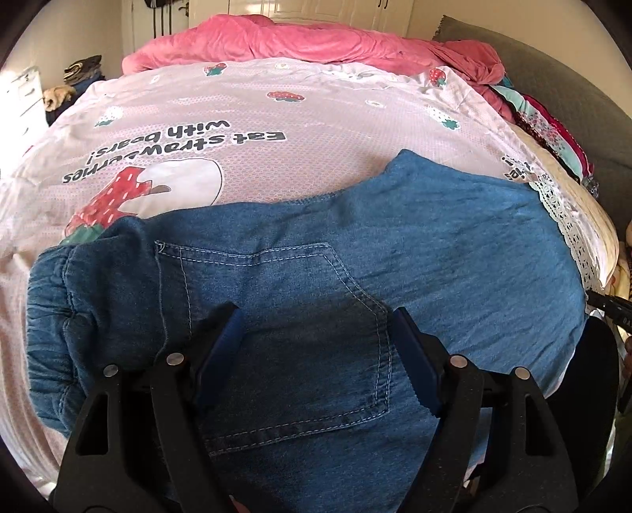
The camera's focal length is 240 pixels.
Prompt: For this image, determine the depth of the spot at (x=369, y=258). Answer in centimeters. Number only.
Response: 13.2

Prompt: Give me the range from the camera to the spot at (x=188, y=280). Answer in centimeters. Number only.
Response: 11.0

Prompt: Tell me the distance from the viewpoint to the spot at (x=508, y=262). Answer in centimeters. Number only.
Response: 14.7

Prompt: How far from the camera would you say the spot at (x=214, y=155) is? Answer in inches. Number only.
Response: 7.8

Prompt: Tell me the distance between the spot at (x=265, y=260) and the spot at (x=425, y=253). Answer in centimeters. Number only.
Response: 9.6

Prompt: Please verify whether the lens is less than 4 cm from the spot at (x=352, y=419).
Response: No.

